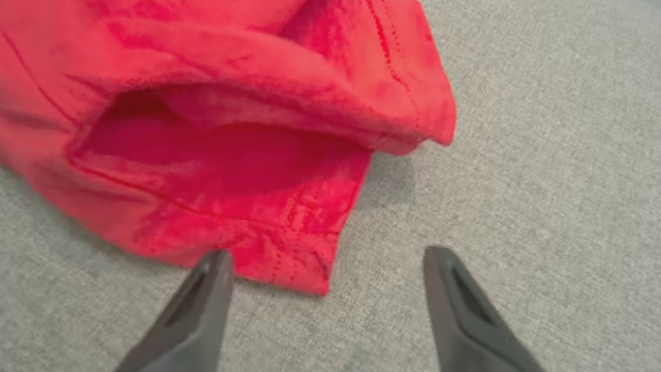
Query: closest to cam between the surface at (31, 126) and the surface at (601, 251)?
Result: the surface at (31, 126)
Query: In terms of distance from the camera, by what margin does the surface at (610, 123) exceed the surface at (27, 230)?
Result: 8.5 cm
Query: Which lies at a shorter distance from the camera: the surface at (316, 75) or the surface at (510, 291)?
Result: the surface at (316, 75)
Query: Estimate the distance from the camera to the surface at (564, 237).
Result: 18.6 cm
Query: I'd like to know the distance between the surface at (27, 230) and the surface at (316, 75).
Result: 10.3 cm
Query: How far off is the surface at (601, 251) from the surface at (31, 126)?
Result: 19.4 cm
